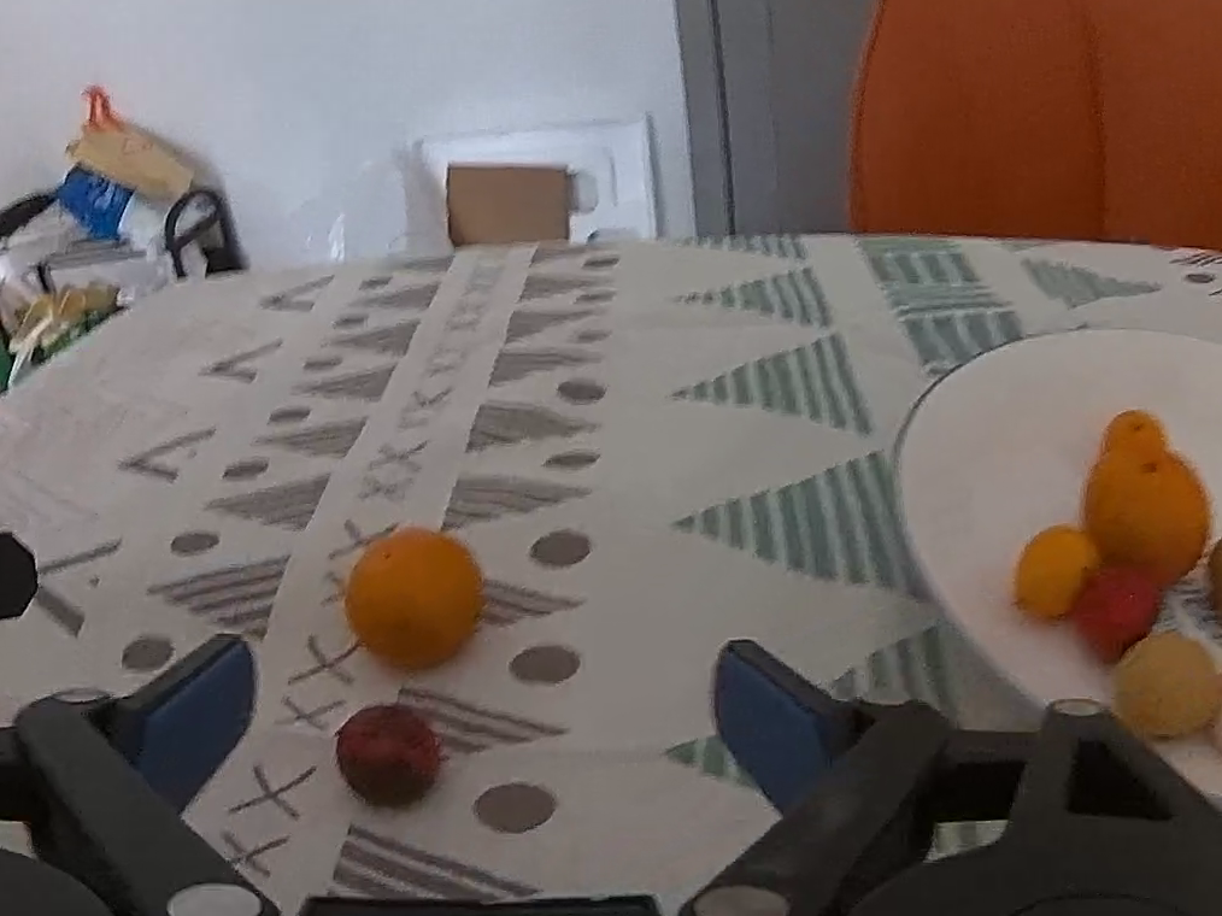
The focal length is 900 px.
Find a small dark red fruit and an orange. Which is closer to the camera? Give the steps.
Small dark red fruit: pixel (385, 751), depth ≈ 20.0 cm
Orange: pixel (411, 598), depth ≈ 23.3 cm
Compare the depths: 20.0 < 23.3
Closer: small dark red fruit
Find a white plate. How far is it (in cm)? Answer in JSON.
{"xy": [994, 451], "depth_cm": 24.0}
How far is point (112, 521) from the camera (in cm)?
32.4
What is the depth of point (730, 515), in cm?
27.3
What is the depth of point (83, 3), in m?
1.693
